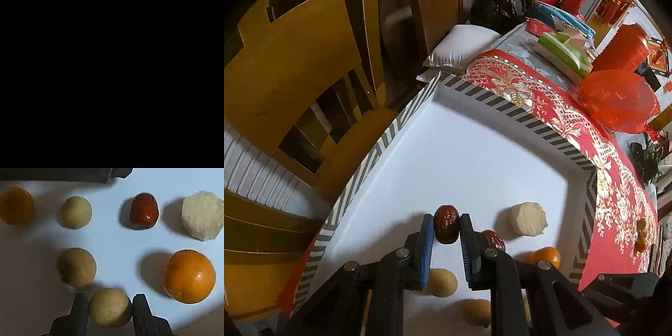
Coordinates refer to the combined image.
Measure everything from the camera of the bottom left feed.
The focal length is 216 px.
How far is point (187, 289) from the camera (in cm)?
11.0
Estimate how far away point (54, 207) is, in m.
0.19
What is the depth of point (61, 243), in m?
0.17
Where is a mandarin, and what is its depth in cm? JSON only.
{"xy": [189, 275], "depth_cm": 10.9}
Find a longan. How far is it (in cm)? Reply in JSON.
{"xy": [110, 307], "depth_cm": 11.2}
